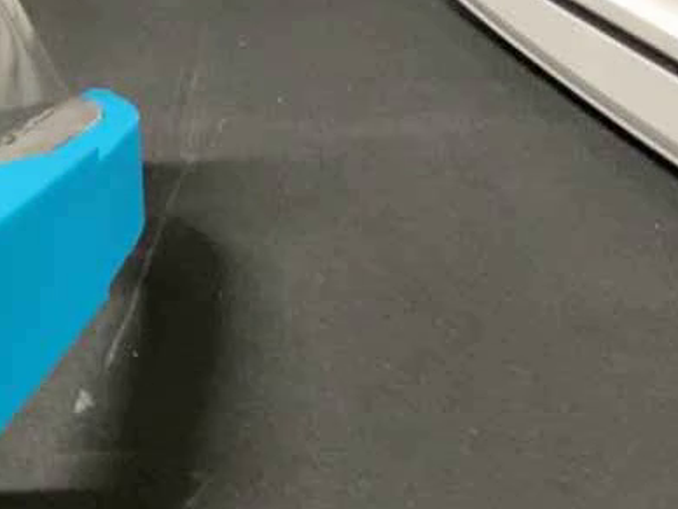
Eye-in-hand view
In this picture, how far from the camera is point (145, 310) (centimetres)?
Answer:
Around 17.0 centimetres.
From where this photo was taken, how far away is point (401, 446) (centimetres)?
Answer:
It's 15.0 centimetres away.
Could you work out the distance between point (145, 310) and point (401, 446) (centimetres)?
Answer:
6.4 centimetres or so.
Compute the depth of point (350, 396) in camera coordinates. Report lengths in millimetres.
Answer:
Roughly 158 millimetres.
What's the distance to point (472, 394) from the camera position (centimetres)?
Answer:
16.0 centimetres.
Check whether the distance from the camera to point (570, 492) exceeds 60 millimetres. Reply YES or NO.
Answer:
YES
